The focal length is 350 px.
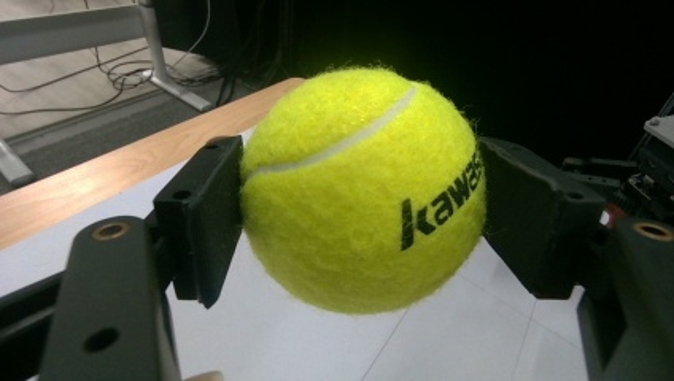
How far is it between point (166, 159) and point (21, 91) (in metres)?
1.84

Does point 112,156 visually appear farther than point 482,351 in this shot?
Yes

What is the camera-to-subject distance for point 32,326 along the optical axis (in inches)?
2.49

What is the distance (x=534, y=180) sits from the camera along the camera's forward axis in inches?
3.11

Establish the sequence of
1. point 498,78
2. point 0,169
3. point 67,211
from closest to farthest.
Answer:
1. point 67,211
2. point 498,78
3. point 0,169

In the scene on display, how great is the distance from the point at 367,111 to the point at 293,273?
3.6cm

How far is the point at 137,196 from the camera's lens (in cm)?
35.9

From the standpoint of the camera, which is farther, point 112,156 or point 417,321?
point 112,156

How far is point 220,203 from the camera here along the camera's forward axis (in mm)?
80

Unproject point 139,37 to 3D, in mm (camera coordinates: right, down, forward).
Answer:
(-985, -765, 1705)

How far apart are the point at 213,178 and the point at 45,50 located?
6.092 ft

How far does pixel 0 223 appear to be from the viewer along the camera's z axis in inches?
13.20

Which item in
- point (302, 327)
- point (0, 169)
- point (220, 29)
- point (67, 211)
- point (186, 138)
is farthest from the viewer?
point (220, 29)

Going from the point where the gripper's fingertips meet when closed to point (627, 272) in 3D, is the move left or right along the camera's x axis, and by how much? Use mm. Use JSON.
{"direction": "right", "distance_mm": 47}

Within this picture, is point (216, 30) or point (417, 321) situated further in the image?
point (216, 30)

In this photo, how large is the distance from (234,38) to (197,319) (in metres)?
1.74

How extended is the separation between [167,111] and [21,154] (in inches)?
23.29

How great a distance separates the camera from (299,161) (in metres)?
0.07

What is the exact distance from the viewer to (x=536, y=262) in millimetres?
79

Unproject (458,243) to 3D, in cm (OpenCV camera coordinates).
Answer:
(2.6, 1.1, 7.2)

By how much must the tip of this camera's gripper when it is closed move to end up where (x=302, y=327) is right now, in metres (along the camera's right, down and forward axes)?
(-0.032, 0.115, 0.170)

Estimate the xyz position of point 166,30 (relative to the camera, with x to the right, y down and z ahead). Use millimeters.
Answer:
(-917, -860, 1840)

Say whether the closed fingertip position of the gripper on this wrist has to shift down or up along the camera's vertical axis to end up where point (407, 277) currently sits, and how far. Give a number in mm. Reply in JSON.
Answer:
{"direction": "down", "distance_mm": 22}

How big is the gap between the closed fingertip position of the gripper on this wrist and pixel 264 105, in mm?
503

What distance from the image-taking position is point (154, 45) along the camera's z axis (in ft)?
5.66

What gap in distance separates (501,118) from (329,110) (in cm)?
110.8

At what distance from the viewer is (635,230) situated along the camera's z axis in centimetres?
6.8
